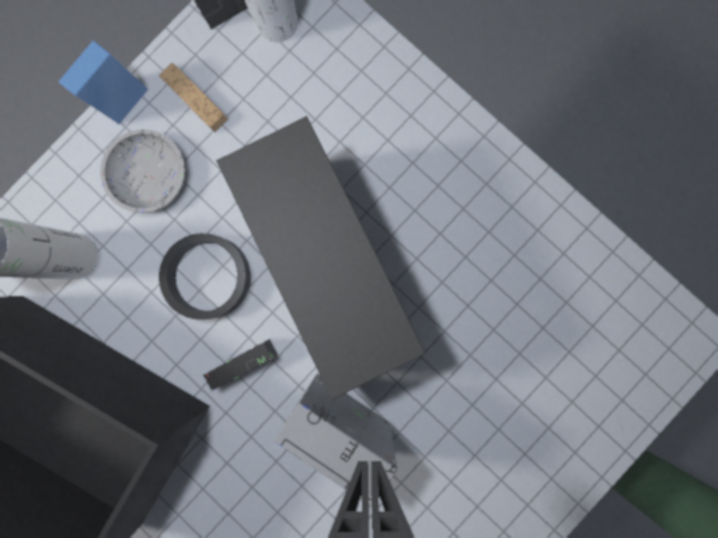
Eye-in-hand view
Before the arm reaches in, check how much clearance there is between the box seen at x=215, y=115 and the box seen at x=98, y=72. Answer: ~2cm
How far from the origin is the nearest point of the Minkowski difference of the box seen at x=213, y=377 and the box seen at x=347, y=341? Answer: ~5cm
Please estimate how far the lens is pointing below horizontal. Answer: ~87°
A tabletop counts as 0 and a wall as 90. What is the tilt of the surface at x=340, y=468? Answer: ~0°
